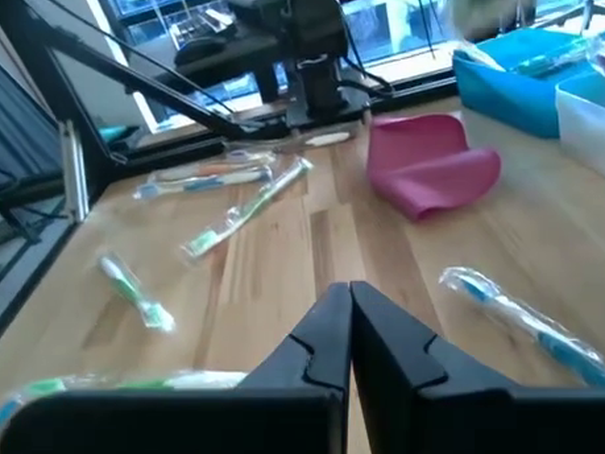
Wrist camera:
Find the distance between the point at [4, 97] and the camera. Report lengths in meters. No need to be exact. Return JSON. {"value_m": 2.68}
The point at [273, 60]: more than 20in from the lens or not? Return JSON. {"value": true}
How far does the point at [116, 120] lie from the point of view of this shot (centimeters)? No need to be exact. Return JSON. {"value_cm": 352}
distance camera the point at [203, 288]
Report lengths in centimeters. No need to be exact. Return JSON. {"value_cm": 40}
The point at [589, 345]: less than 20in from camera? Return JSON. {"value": true}
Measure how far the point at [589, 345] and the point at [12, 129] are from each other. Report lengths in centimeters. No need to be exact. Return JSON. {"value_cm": 315}
